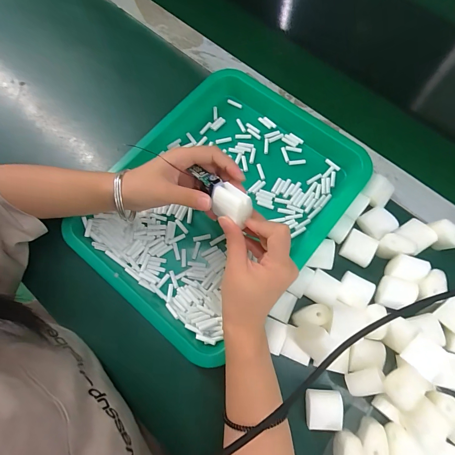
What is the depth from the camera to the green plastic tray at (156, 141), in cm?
36.4
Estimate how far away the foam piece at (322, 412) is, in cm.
30.2
